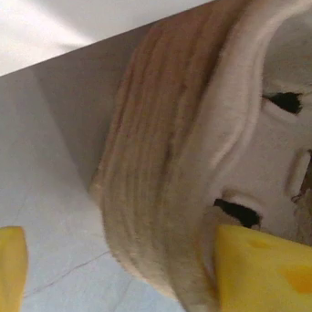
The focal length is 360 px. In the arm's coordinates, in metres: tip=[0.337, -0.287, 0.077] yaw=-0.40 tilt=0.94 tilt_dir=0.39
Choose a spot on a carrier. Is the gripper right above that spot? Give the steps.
Carrier: pixel (193, 192)
Going straight down, the gripper lands at: (12, 222)
Gap right in the image ≈ 0.007 m
Gap up in the image ≈ 0.014 m
Image right, in the arm's axes = (cos(yaw), sin(yaw)) = (cos(-0.40), sin(-0.40)) = (0.921, -0.389)
Image up, in the arm's axes = (-sin(yaw), cos(yaw)) = (0.389, 0.921)
Move = gap right × image right + gap up × image up = 0.007 × (0.921, -0.389) + 0.014 × (0.389, 0.921) = (0.012, 0.010) m
Target = tip + move = (0.337, -0.287) + (0.012, 0.010) = (0.349, -0.277) m
Length of the move = √(0.012² + 0.010²) = 0.016 m
Lined up (within 0.02 m)? 0.016 < 0.02, so yes
